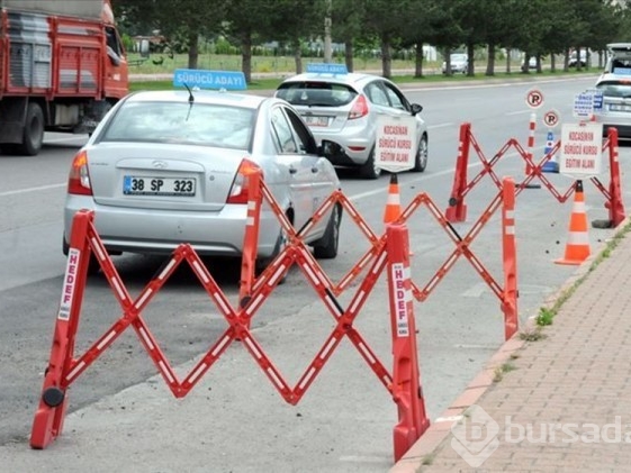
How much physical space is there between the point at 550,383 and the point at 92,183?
515cm

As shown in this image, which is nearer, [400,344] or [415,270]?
[400,344]

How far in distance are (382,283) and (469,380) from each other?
397 cm

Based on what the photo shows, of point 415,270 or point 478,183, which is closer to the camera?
point 415,270

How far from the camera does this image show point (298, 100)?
2291cm

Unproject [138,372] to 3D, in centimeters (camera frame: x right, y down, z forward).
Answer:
(-105, 81, 929)

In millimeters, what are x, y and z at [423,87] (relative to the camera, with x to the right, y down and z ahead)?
(4838, -6703, 69936)

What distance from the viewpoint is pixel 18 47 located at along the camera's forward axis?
84.9 ft

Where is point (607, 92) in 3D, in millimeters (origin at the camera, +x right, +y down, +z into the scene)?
(6037, -2972, 32164)

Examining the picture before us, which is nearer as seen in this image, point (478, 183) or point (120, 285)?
point (120, 285)

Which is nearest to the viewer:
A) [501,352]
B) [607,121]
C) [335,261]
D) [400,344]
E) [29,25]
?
[400,344]

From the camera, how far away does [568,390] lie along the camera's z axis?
806cm

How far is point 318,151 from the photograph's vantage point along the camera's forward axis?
14212 millimetres

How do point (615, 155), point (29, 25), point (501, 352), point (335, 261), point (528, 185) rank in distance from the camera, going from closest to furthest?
point (501, 352)
point (335, 261)
point (615, 155)
point (528, 185)
point (29, 25)

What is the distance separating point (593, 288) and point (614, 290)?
0.63 ft

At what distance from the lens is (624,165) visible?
89.7ft

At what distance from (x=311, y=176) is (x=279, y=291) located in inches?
64.1

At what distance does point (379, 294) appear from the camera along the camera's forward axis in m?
12.4

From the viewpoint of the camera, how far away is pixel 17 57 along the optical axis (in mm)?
25794

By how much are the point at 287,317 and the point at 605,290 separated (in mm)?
2435

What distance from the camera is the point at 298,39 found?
216 ft

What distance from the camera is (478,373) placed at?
9276 mm

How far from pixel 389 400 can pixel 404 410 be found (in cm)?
146
